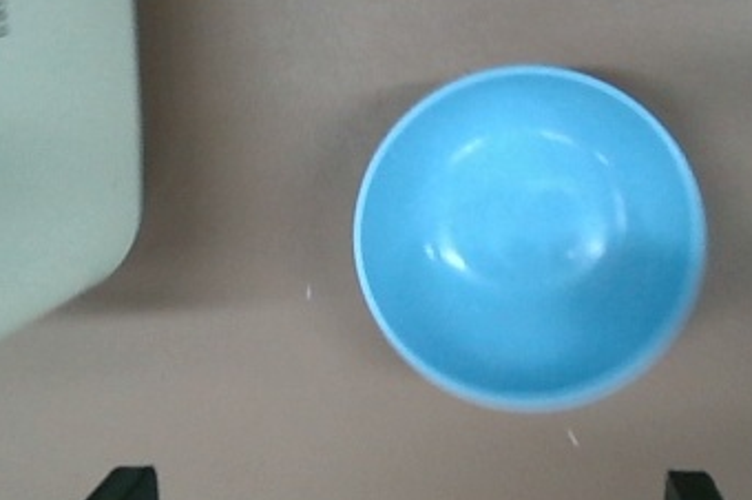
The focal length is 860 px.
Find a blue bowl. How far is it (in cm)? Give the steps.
Location: (529, 211)
Opposite edges: (354, 238), (704, 238)
Size in the image = 704 − 354 = 350 px
Physical size ≈ 13.7 cm
Distance = focal length × physical size ÷ size in the image = 860 × 13.7 ÷ 350 = 33.7 cm
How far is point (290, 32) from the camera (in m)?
0.371
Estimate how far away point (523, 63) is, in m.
0.370
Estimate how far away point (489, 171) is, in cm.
36.0
